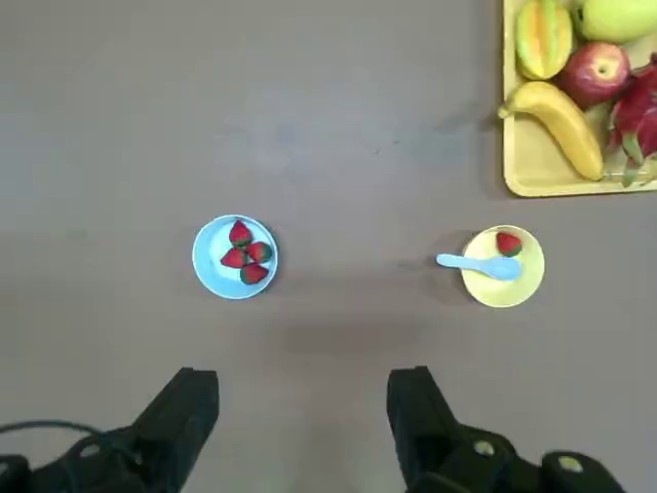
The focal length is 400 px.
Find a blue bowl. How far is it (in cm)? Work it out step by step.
Pixel: (209, 254)
Edge pixels: (235, 215), (235, 299)
Span in pixels = 299 - 215 = 84 px
Real span ≈ 12.0 cm
Depth = focal length · real span / span in pixels = 400 · 12.0 / 84 = 57.1 cm
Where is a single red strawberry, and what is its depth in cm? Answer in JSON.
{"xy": [508, 242], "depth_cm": 57.8}
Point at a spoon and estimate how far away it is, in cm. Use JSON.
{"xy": [497, 269], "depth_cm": 58.1}
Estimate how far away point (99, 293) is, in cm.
61.2
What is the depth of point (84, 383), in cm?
63.3
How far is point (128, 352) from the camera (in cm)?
62.6
